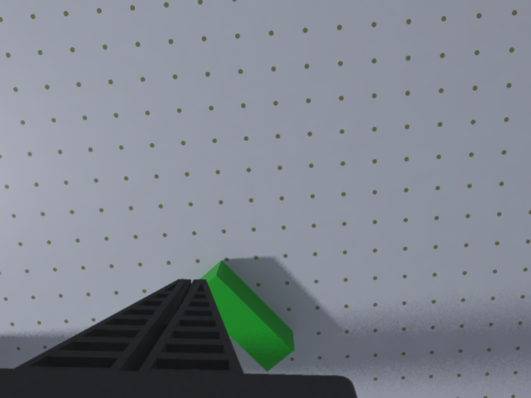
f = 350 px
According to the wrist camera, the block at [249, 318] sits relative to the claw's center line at 94 mm down.
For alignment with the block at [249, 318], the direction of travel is right.
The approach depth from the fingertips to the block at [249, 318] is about 124 mm.
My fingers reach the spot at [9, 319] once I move 211 mm left, 116 mm down and 155 mm forward.
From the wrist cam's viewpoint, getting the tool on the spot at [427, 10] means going up.
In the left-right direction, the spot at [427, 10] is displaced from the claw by 150 mm right.
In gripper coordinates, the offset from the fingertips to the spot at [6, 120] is 184 mm left, 65 mm up and 157 mm forward.
